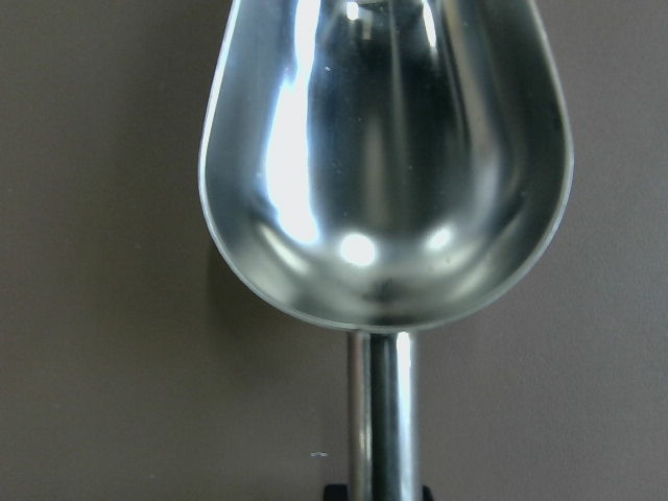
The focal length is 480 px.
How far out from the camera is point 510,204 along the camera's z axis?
5.90 inches

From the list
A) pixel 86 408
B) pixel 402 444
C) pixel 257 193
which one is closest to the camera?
pixel 402 444

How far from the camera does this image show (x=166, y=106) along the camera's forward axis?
0.180 meters

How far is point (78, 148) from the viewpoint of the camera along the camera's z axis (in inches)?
7.13

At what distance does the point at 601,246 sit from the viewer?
166 mm

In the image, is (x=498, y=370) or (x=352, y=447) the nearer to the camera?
(x=352, y=447)

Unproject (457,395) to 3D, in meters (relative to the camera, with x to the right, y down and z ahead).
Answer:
(0.042, 0.050, 0.166)

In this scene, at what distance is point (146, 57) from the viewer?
18.2 cm

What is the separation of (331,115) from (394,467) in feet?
0.347

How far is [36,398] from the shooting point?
176 mm

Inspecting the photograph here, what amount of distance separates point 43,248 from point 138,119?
0.060 meters

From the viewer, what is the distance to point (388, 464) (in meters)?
0.110

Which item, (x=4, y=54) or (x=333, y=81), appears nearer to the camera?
(x=333, y=81)

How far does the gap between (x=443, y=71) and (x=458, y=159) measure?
0.098 ft

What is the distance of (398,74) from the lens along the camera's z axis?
159mm

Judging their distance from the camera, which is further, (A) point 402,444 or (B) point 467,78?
(B) point 467,78

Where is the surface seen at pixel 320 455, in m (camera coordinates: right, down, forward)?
(-0.005, 0.072, 0.168)

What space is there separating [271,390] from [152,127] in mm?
106

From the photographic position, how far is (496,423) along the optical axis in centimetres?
16.5

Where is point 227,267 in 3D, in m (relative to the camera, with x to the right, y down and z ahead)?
(-0.039, 0.007, 0.175)

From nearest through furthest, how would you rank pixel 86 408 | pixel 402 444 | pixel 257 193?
pixel 402 444 → pixel 257 193 → pixel 86 408

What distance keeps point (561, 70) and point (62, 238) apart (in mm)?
191

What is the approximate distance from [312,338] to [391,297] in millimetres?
45
